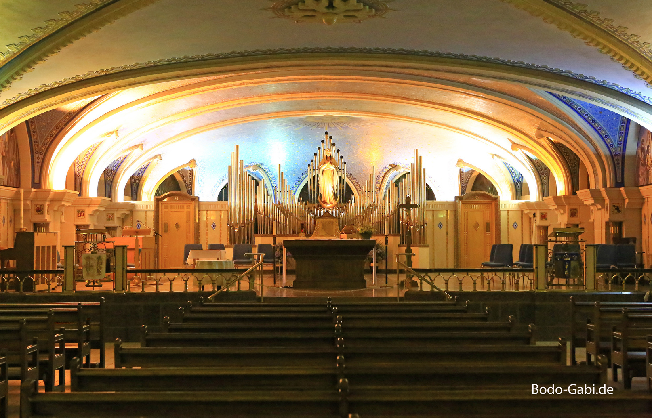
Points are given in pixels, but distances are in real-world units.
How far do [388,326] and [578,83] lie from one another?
5961mm

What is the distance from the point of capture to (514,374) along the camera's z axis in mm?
3332

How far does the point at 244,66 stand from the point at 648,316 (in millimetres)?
6256

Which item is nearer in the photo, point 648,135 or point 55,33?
point 55,33

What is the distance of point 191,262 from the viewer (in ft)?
38.8

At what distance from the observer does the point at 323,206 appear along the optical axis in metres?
13.7

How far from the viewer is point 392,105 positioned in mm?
13724

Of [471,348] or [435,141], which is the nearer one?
[471,348]

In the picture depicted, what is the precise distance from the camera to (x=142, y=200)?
17.3 m

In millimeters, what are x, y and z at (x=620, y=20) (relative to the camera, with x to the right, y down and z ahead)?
(3235, -2071, 6836)

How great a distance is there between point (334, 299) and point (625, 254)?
5876 millimetres

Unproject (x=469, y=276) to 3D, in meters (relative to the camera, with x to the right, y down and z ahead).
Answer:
(3.07, 1.44, 13.37)

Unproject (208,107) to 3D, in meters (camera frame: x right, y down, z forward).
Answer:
(-2.43, -2.09, 12.89)

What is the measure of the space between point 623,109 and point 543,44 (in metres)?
2.42

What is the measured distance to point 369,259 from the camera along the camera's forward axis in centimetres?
1470

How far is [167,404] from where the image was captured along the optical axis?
9.20ft

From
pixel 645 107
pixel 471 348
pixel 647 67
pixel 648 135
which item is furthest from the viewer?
pixel 648 135

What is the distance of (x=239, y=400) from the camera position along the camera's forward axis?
2777 millimetres

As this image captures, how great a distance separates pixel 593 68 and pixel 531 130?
16.0 feet

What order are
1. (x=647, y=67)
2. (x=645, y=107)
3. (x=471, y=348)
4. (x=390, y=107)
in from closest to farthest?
(x=471, y=348), (x=647, y=67), (x=645, y=107), (x=390, y=107)

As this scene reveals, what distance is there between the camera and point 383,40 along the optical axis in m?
8.50

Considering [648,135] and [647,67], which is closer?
[647,67]

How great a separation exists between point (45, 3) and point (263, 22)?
2.47m
